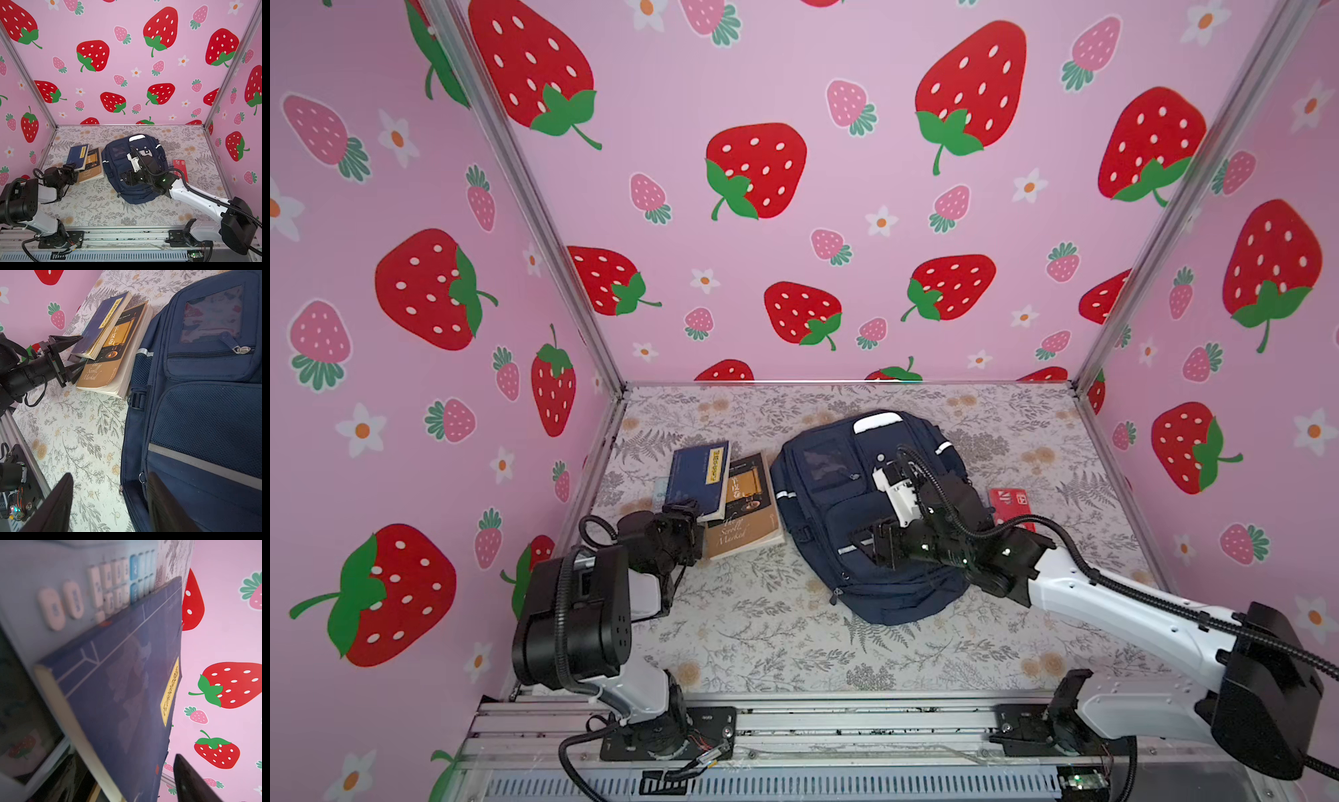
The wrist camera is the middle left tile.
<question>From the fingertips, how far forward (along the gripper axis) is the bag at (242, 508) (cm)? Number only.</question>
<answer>1.7</answer>
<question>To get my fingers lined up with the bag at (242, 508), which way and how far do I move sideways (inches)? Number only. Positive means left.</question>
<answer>-5.0</answer>
